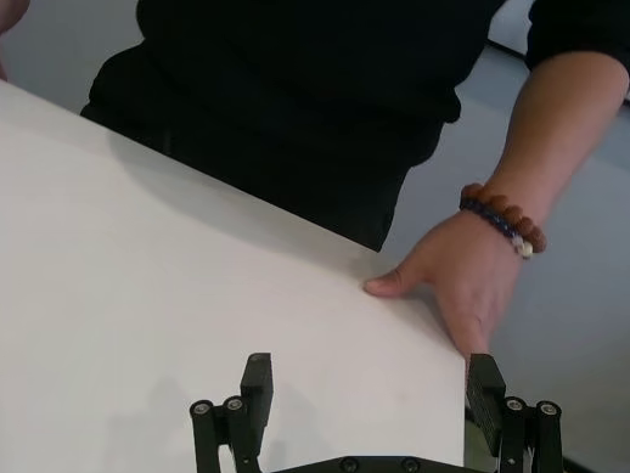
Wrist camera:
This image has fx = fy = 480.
The table located at (133,293) is at a depth of 31cm.
The spot at pixel (367,434) is at a depth of 27cm.
The spot at pixel (567,426) appears at a camera distance of 138cm.
From the table located at (133,293) to the spot at pixel (522,286) it is 118cm.
